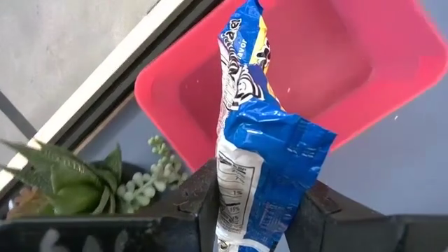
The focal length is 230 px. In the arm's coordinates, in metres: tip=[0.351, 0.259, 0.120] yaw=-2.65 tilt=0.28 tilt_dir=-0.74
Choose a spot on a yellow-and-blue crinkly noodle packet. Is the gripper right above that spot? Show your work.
Yellow-and-blue crinkly noodle packet: at (260, 143)
Spot straight below the gripper: (246, 167)
Error right in the image ≈ 0.005 m
Error up in the image ≈ 0.019 m
Image right, in the arm's axes = (cos(yaw), sin(yaw)) = (cos(-2.65), sin(-2.65)) = (-0.882, -0.472)
Image up, in the arm's axes = (-sin(yaw), cos(yaw)) = (0.472, -0.882)
Move = error right * image right + error up * image up = 0.005 * (-0.882, -0.472) + 0.019 * (0.472, -0.882) = (0.005, -0.019) m
Target = tip + move = (0.351, 0.259) + (0.005, -0.019) = (0.356, 0.240) m
Length of the move = sqrt(0.005^2 + (-0.019)^2) = 0.01965 m
Lined up (within 0.02 m)? 0.01965 < 0.02, so yes
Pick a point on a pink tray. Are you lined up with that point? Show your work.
Pink tray: at (364, 63)
Spot straight below the gripper: (246, 167)
Error right in the image ≈ 0.105 m
Error up in the image ≈ 0.069 m
Image right, in the arm's axes = (cos(yaw), sin(yaw)) = (cos(-2.65), sin(-2.65)) = (-0.882, -0.472)
Image up, in the arm's axes = (-sin(yaw), cos(yaw)) = (0.472, -0.882)
Move = error right * image right + error up * image up = 0.105 * (-0.882, -0.472) + 0.069 * (0.472, -0.882) = (-0.060, -0.110) m
Target = tip + move = (0.351, 0.259) + (-0.060, -0.110) = (0.291, 0.149) m
Length of the move = sqrt((-0.060)^2 + (-0.110)^2) = 0.125 m
Lined up (within 0.02 m)? 0.125 >= 0.02, so no
